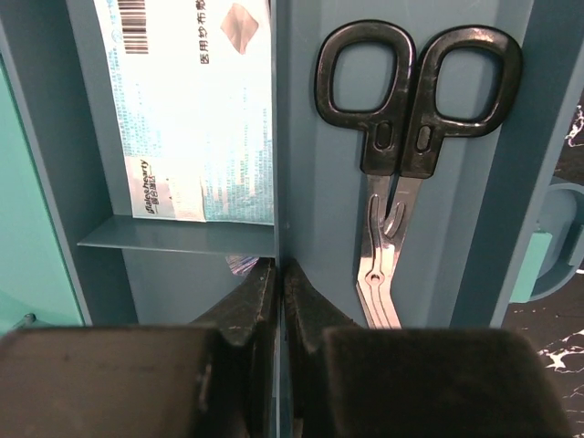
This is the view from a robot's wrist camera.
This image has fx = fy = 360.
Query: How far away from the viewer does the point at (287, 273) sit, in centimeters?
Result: Roughly 12.4 centimeters.
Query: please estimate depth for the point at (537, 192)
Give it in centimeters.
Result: Roughly 12.4 centimeters.
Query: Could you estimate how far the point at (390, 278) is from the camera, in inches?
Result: Roughly 6.8 inches.
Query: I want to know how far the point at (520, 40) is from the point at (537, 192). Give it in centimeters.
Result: Roughly 5.5 centimeters.
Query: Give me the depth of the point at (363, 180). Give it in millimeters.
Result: Roughly 156 millimeters.
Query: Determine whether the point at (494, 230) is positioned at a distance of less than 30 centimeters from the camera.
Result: Yes.
